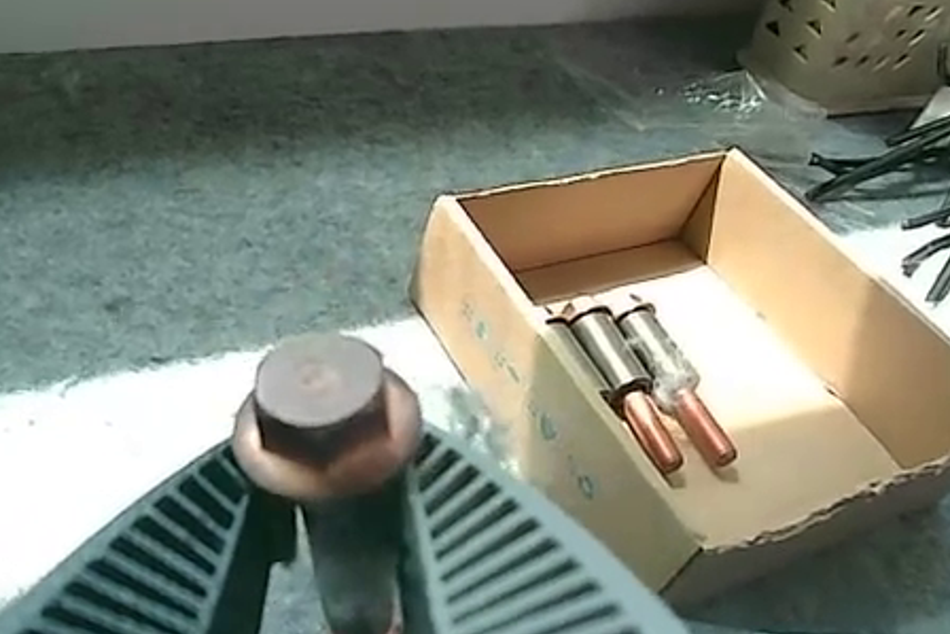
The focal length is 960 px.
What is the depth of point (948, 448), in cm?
33.9
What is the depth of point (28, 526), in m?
0.279
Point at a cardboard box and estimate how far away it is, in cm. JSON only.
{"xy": [859, 416], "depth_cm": 37.0}
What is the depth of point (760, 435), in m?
0.356
